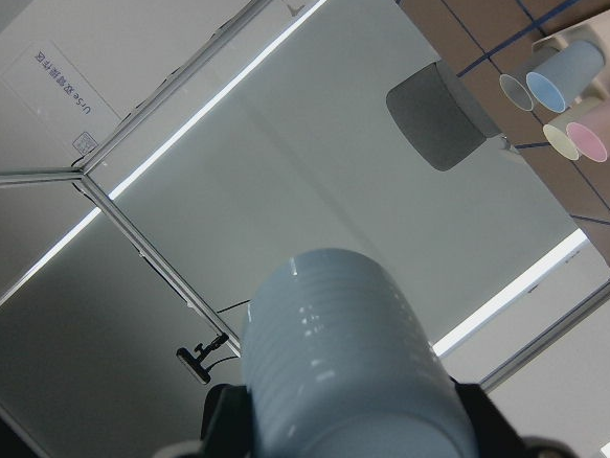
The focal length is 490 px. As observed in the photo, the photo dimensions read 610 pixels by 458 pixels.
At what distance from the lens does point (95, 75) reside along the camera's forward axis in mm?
2479

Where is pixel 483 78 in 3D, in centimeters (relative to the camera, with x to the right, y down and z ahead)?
(40.7, -34.2, 110.0)

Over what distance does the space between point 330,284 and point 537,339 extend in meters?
1.368

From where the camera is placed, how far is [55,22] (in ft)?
8.038

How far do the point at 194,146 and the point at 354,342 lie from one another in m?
2.411

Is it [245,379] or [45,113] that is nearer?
[245,379]

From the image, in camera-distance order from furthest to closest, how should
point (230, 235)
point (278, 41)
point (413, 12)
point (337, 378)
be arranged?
point (230, 235) > point (278, 41) > point (413, 12) > point (337, 378)

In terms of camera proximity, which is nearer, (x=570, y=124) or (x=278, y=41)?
(x=570, y=124)

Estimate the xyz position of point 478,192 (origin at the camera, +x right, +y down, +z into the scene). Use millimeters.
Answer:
(846, -176, 2355)

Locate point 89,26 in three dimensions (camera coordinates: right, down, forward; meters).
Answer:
(-1.071, -1.007, 2.444)

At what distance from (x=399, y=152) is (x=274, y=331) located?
2289mm

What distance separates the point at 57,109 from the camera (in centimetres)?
251.3

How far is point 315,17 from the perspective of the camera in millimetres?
2299

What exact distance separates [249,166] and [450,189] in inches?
39.15

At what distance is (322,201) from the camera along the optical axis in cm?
242.5

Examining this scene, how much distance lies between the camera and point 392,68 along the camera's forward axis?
230.4cm

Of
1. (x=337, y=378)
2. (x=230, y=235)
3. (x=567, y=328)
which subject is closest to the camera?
(x=337, y=378)

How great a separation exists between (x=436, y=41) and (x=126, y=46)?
5.947 feet

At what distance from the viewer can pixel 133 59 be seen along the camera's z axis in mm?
2457

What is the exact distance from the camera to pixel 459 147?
2.040 m

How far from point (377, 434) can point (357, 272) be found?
0.061 metres

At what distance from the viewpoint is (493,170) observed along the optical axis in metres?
2.332
